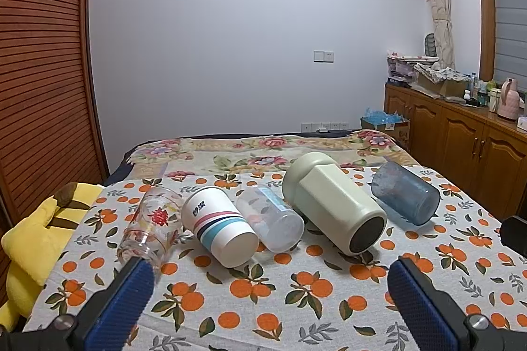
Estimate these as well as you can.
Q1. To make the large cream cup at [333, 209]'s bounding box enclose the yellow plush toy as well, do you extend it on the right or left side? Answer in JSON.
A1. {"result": "left"}

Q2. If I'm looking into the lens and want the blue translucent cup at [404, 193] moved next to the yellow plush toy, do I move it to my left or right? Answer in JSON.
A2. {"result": "right"}

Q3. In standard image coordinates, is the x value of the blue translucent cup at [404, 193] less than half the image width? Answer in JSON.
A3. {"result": "no"}

